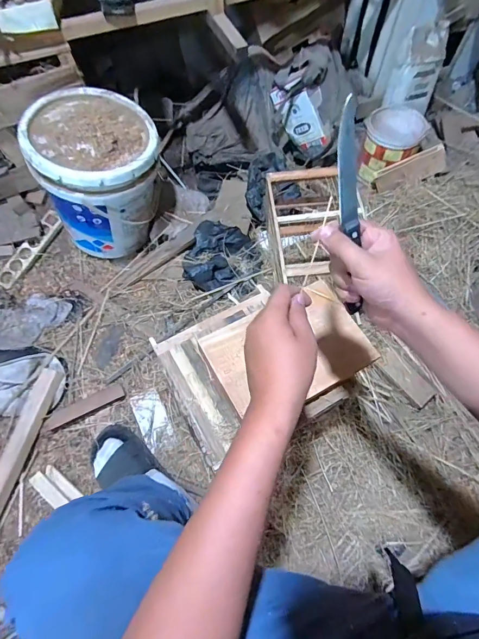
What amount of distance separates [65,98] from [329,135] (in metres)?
0.78

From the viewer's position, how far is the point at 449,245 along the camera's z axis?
1007 millimetres

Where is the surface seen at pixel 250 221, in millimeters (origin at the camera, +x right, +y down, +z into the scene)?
(34, -301, 1088)

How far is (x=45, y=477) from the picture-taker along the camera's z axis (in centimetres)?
80.5

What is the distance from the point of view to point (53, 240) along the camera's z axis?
3.563 feet

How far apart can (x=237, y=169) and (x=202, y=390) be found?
2.745 ft

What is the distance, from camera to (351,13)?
1239mm

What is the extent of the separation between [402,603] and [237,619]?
9.47 inches

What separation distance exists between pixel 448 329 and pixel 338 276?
0.12m

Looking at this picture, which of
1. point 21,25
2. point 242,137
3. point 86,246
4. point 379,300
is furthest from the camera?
point 242,137

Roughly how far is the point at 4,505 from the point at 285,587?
69.8 cm

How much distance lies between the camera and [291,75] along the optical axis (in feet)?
3.54

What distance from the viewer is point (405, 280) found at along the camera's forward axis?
0.36m

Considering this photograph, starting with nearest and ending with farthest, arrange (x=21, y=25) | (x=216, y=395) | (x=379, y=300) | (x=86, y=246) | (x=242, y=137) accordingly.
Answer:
(x=379, y=300), (x=216, y=395), (x=21, y=25), (x=86, y=246), (x=242, y=137)

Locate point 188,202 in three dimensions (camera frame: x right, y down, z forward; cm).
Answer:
(-15.8, -36.0, 109.2)

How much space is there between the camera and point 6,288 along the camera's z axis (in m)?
1.01

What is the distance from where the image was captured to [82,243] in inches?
40.92

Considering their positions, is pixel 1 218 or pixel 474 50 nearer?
pixel 1 218

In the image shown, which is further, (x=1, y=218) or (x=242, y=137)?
(x=242, y=137)

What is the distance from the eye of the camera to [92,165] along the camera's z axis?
79.7cm

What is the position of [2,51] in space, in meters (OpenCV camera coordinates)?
(-0.521, -0.589, 0.782)

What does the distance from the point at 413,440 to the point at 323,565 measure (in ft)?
1.13
